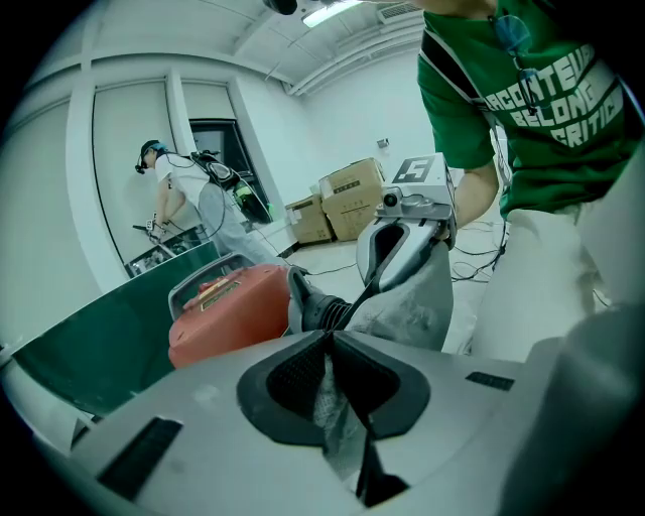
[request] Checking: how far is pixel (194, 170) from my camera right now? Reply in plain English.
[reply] Close to 750 millimeters.
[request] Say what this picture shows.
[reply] A wide-angle view from a gripper shows a red object with a grey handle, a person holding another device close by, and someone else working in the background of a white room.
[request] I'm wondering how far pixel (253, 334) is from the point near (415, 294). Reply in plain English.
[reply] Roughly 162 millimeters in a straight line.
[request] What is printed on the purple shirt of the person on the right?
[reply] The shirt is green, not purple, and it has large white lettering on it.
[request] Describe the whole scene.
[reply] The photo shows a bright white room with cardboard boxes by the back wall and cables on the floor. A person on the right holds a pale device with a small camera on it, near a red object with a grey handle and a dark green curved surface. In the background on the left, another person wearing headgear and a backpack with cables leans over some equipment.
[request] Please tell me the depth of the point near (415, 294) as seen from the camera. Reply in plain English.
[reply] Close to 123 millimeters.
